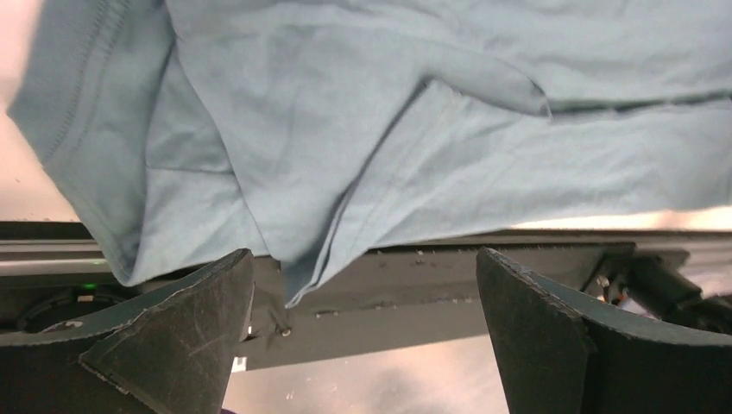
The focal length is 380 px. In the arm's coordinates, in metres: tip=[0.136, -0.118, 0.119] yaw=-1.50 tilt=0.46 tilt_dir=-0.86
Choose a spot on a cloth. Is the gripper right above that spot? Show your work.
Cloth: pixel (345, 129)
Going straight down, the gripper lands at: (302, 150)
Error right in the picture ≈ 0.027 m
Error up in the picture ≈ 0.009 m
Picture right, in the arm's axes = (cos(yaw), sin(yaw)) = (cos(-1.50), sin(-1.50)) = (0.071, -0.997)
Picture up, in the arm's axes = (-sin(yaw), cos(yaw)) = (0.997, 0.071)
Move = error right * picture right + error up * picture up = 0.027 * (0.071, -0.997) + 0.009 * (0.997, 0.071) = (0.011, -0.026) m
Goal = tip + move = (0.136, -0.118) + (0.011, -0.026) = (0.147, -0.144) m
Distance to move = sqrt(0.011^2 + (-0.026)^2) = 0.028 m
Lined up (within 0.02 m)? 0.028 >= 0.02, so no
